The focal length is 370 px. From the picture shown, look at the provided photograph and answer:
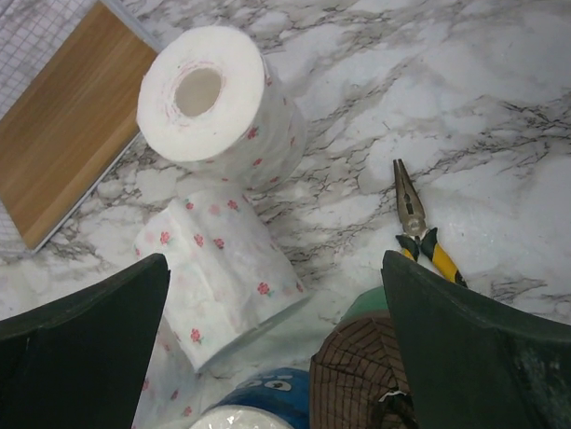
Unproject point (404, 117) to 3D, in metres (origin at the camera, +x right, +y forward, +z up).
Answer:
(0.111, 0.338, 0.090)

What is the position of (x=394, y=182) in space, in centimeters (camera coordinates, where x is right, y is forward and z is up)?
(9.9, 33.3, 2.9)

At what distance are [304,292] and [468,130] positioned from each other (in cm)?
20.2

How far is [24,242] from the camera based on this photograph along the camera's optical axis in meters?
0.456

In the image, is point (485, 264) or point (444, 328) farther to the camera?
point (485, 264)

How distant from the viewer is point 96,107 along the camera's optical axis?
0.450 m

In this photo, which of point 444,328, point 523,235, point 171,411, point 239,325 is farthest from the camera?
point 171,411

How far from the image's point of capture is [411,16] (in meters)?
0.350

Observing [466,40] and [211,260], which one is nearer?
[211,260]

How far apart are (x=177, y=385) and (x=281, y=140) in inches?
9.20

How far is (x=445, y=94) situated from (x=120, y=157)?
364mm

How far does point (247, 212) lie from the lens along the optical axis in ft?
1.013

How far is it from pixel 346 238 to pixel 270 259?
0.088 m

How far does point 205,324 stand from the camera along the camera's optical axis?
0.259 m

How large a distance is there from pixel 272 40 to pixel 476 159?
0.798 ft

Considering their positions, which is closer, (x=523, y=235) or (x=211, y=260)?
(x=211, y=260)

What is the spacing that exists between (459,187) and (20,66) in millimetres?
609

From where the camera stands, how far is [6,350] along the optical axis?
2.55 inches

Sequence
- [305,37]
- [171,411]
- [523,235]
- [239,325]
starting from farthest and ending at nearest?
[305,37] → [171,411] → [523,235] → [239,325]

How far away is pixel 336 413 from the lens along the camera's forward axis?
207 mm

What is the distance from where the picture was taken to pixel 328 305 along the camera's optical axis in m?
0.337

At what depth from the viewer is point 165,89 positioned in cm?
28.8

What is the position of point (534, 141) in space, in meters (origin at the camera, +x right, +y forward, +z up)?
(0.208, 0.301, 0.061)
